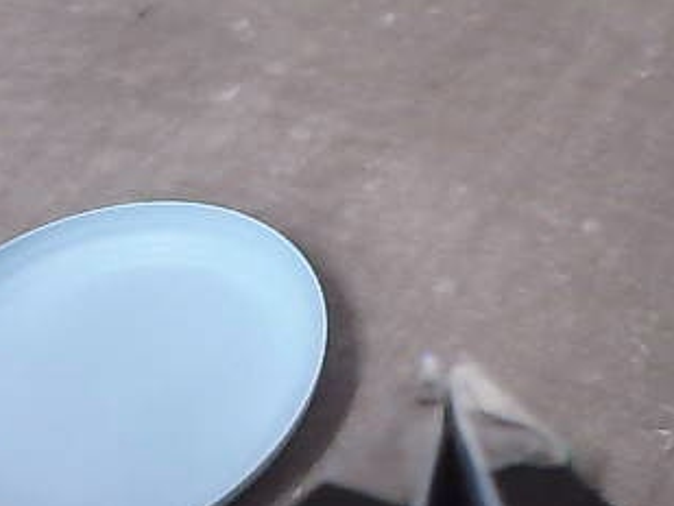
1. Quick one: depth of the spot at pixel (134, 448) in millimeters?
438 mm.
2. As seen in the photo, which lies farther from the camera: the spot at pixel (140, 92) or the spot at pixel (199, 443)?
The spot at pixel (140, 92).
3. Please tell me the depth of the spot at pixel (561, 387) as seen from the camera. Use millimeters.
433 mm.
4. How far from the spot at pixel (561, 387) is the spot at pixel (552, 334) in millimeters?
30 mm.
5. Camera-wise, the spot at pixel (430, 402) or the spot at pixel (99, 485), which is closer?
The spot at pixel (430, 402).
